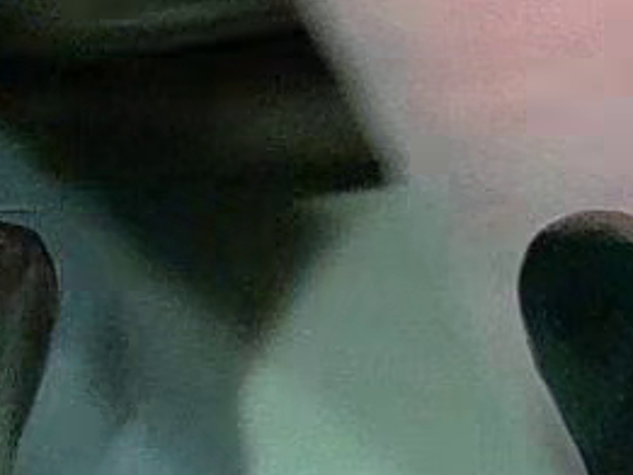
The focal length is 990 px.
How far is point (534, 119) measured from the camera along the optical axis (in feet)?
0.623

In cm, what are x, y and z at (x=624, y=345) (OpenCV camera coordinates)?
(2.6, 0.9, 8.9)

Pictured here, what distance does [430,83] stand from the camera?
19.8 cm

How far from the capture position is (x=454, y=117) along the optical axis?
7.86 inches

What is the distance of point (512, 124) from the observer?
0.193 meters

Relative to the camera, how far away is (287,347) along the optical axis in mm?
520

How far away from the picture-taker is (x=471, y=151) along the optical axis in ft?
0.664

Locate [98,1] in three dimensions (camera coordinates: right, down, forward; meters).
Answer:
(-0.069, -0.075, 0.305)

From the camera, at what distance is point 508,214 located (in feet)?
0.677

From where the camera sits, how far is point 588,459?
98 mm

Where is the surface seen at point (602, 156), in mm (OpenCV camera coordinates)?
(52, -15, 188)

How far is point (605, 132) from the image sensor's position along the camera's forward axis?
0.185 meters
